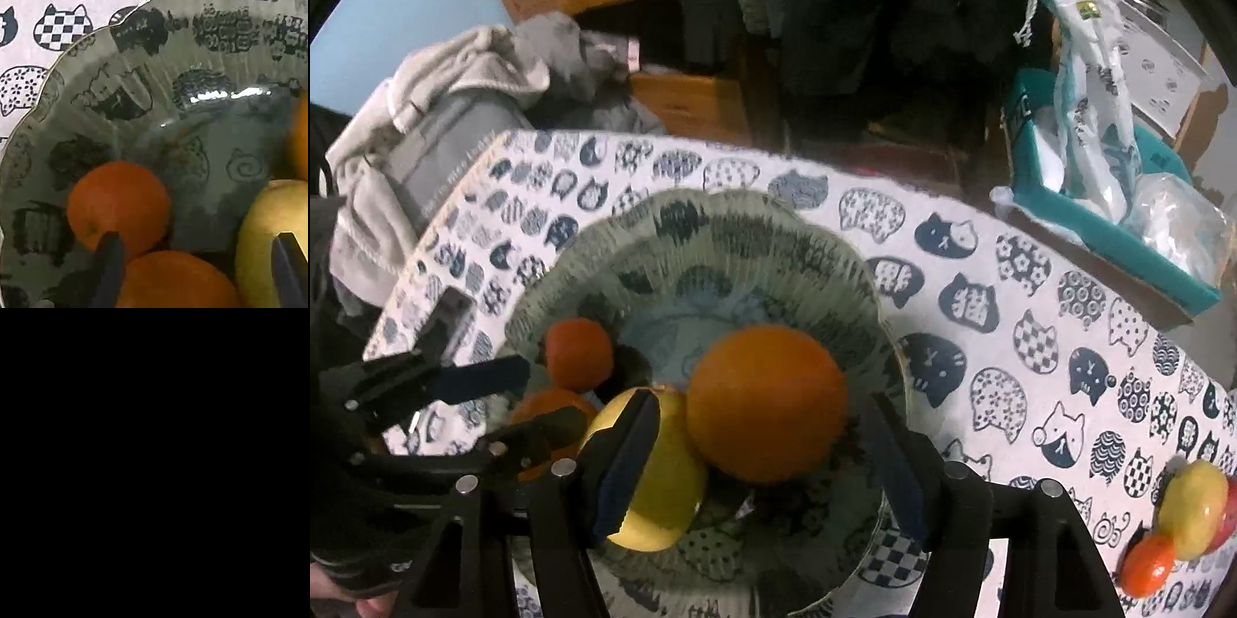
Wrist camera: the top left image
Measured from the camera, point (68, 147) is 20 centimeters away.
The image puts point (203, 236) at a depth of 19 centimeters.
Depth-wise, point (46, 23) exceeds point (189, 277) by 9 centimeters.
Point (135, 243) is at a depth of 15 centimeters.
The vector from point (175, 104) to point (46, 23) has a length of 10 centimeters.
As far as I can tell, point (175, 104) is 21 centimeters from the camera.
